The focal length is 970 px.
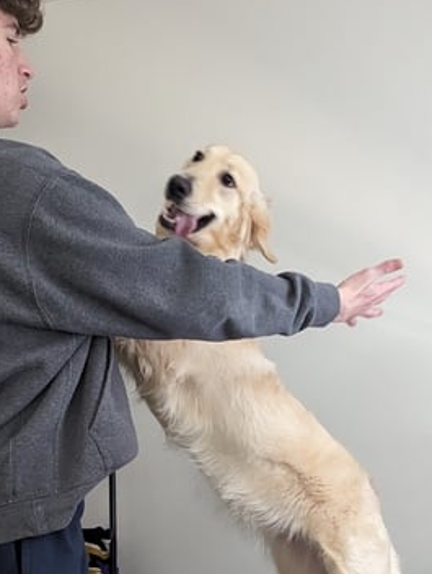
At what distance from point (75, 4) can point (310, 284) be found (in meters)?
1.98

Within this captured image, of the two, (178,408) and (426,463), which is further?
(426,463)

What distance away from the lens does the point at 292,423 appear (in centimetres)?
191

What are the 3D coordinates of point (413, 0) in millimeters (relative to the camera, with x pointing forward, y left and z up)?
(2859, -553, 786)

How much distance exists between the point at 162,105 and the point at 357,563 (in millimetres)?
1688

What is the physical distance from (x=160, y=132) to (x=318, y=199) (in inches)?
21.1

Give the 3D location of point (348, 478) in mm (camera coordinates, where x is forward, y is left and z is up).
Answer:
(1922, -267, -385)

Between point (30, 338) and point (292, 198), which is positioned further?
point (292, 198)

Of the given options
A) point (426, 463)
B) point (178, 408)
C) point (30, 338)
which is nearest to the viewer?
point (30, 338)

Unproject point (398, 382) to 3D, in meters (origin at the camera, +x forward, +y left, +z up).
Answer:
(2.78, -0.53, -0.28)

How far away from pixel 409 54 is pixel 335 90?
8.9 inches

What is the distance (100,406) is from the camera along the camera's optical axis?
4.48ft

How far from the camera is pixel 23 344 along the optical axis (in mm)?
1319

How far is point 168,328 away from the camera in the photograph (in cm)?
135

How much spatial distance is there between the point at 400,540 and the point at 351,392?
455mm

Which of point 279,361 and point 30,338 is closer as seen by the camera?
point 30,338

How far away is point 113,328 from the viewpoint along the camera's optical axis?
1.33m

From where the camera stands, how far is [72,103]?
3.15m

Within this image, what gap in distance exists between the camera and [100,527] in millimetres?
2890

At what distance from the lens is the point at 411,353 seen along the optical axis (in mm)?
2775

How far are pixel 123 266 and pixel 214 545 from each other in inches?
70.5

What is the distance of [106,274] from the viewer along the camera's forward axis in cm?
130

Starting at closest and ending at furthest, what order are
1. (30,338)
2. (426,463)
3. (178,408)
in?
(30,338)
(178,408)
(426,463)
